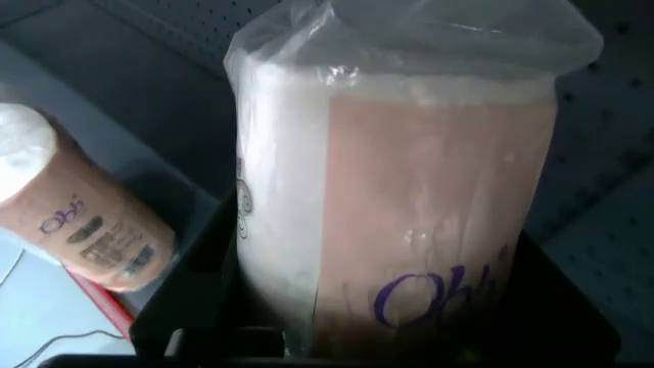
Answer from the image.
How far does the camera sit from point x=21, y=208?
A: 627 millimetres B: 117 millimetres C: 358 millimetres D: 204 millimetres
D
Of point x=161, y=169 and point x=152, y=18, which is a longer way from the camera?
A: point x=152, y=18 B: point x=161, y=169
A
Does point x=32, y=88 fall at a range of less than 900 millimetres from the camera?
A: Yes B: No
A
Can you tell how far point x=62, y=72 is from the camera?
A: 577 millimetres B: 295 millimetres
A
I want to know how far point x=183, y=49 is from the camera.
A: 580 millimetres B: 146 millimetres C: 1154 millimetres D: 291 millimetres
A
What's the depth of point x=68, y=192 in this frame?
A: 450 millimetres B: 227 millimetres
B
